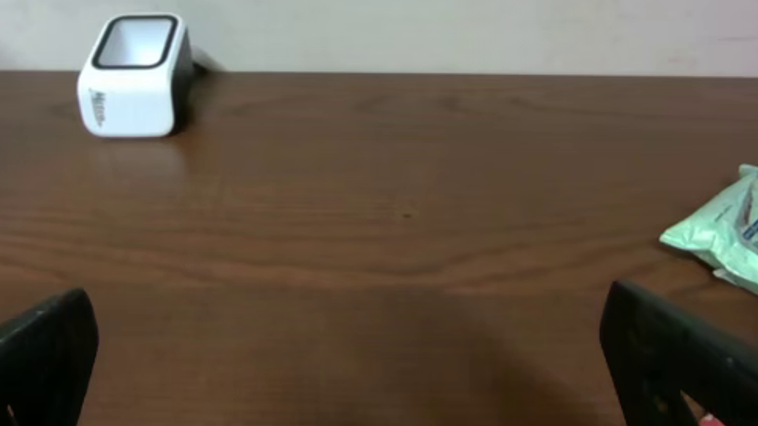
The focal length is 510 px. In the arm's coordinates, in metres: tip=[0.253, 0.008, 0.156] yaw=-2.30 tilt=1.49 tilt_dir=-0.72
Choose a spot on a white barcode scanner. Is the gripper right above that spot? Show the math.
White barcode scanner: pixel (134, 76)
Going straight down, the gripper lands: below the picture
Error right in the picture: about -0.192 m
Error up in the picture: about 0.362 m
Picture right, in the arm's axes = (cos(yaw), sin(yaw)) = (cos(-2.30), sin(-2.30)) = (-0.666, -0.746)
Picture up, in the arm's axes = (-sin(yaw), cos(yaw)) = (0.746, -0.666)
Move = error right * picture right + error up * picture up = -0.192 * (-0.666, -0.746) + 0.362 * (0.746, -0.666) = (0.398, -0.098) m
Target = tip + move = (0.253, 0.008) + (0.398, -0.098) = (0.651, -0.090) m
Length of the move = sqrt(0.398^2 + (-0.098)^2) = 0.410 m
Lined up (within 0.02 m)? 0.410 >= 0.02, so no
